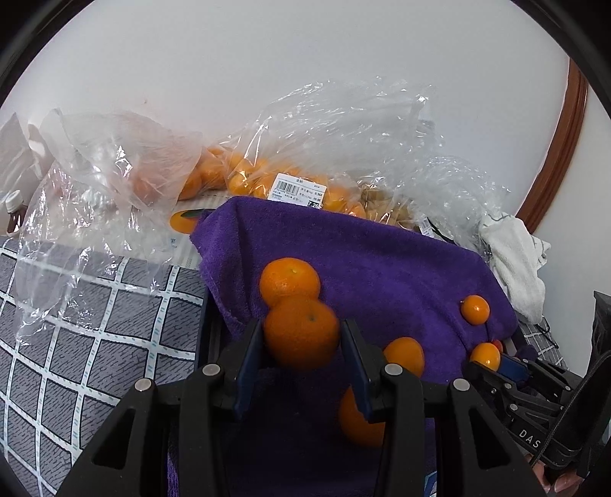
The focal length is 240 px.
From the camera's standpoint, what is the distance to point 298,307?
11.7cm

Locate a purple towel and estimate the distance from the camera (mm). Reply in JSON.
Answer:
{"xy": [382, 268], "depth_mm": 226}

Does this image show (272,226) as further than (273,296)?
Yes

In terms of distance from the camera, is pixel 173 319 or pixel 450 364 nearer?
pixel 173 319

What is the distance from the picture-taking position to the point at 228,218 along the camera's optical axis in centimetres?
16.4

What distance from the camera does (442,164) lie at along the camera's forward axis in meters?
0.293

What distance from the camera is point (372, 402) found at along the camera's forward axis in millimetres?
67

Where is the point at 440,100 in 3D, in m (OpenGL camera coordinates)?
(0.227, 0.269, -0.264)

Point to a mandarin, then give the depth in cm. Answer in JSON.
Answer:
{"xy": [302, 333], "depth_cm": 10.7}

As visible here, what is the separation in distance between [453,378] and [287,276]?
164mm

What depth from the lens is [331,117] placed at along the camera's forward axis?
0.256 metres

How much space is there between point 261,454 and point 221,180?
26.4cm

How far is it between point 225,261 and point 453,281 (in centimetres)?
26.0

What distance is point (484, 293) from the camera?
0.239 meters

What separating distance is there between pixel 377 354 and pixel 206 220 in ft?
0.514

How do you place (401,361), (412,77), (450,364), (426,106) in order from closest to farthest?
1. (401,361)
2. (450,364)
3. (412,77)
4. (426,106)

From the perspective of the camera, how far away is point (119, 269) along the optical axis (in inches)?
5.34

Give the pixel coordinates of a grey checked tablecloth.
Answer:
[76, 344]

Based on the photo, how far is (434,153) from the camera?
0.298m

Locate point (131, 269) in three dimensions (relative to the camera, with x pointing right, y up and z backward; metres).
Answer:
(-0.126, -0.004, -0.140)
